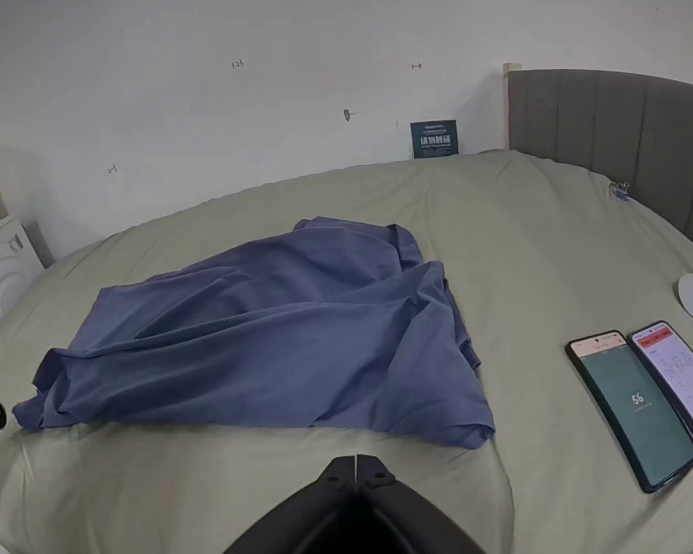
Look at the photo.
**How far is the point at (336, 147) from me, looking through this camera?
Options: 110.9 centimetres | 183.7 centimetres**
110.9 centimetres

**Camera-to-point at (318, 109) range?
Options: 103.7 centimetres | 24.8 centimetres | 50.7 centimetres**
103.7 centimetres

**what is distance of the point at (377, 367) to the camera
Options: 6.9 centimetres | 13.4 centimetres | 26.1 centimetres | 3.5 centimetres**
26.1 centimetres

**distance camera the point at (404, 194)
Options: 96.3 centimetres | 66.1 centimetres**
66.1 centimetres

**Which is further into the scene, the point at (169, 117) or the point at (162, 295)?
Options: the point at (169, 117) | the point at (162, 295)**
the point at (169, 117)

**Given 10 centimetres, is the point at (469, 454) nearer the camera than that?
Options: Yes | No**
No

